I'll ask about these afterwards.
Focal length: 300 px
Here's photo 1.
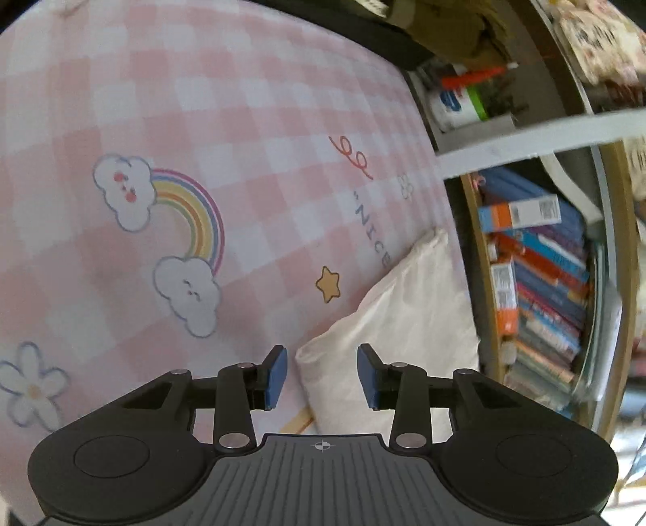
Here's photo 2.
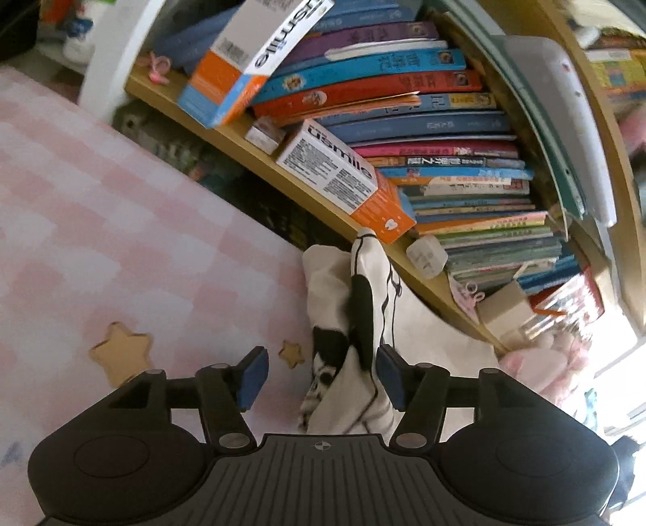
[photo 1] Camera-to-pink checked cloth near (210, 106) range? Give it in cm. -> Approximately 15 cm.
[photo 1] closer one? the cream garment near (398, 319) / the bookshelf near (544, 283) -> The cream garment is nearer.
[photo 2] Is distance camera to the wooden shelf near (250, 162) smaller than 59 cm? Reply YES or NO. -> YES
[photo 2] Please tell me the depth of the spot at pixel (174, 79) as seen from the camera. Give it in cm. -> 22 cm.
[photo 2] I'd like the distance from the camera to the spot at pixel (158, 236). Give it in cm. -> 18 cm, roughly.
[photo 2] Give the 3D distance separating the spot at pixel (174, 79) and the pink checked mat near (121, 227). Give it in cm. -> Around 17 cm, point to point.
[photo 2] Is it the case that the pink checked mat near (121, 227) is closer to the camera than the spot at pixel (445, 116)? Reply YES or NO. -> YES
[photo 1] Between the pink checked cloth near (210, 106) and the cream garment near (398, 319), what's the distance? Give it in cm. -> That's roughly 24 cm.
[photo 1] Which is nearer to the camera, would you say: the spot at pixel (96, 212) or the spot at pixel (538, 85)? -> The closer one is the spot at pixel (96, 212).
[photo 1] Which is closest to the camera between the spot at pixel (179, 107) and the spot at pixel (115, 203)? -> The spot at pixel (115, 203) is nearer.
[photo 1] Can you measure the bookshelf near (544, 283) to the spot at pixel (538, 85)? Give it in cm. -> About 44 cm, straight-line.
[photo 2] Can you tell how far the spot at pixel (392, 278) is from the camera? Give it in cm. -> The spot at pixel (392, 278) sits about 24 cm away.
